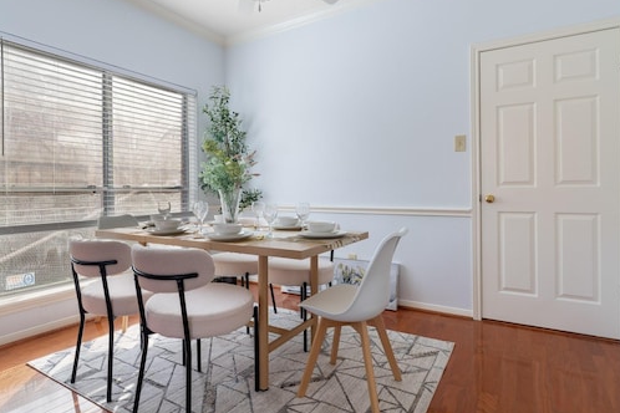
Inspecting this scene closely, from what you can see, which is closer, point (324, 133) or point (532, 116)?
point (532, 116)

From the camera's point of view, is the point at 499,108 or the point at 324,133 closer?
the point at 499,108

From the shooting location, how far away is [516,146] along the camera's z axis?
2.67m

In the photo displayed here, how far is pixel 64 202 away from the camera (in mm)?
2644

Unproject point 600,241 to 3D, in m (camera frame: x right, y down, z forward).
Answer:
(1.88, 0.22, 2.47)

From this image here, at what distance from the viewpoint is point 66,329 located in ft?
8.54

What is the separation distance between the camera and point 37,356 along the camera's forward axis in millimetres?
2163

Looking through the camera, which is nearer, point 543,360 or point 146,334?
point 146,334

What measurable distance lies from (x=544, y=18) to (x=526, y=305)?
2.01 metres

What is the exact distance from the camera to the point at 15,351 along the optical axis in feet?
7.34

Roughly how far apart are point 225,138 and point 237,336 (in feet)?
6.79

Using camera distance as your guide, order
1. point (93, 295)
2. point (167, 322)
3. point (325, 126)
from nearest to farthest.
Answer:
1. point (167, 322)
2. point (93, 295)
3. point (325, 126)

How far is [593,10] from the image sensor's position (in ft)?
7.87

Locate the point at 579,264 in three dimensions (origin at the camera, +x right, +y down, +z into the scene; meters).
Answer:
(1.79, 0.38, 2.54)

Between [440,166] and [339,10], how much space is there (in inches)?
67.0

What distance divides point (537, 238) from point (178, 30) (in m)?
3.56

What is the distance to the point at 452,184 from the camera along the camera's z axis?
2.89m

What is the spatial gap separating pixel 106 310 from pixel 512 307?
104 inches

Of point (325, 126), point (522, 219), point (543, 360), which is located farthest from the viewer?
point (325, 126)

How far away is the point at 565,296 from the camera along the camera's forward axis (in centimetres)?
259

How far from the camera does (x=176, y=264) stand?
1.40 metres

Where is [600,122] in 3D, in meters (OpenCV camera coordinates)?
(1.87, -0.55, 2.42)

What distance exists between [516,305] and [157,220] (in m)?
2.53
